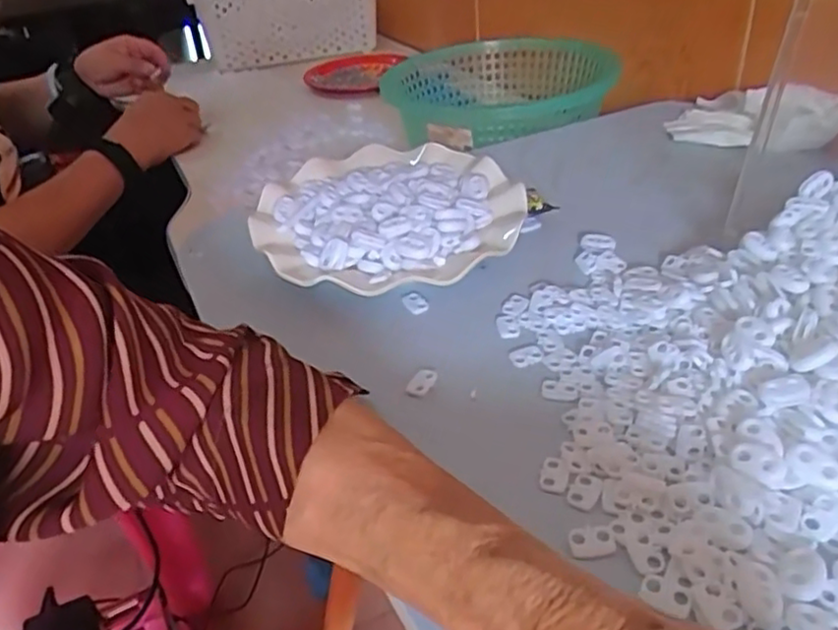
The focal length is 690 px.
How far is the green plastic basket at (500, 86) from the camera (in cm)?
75.9
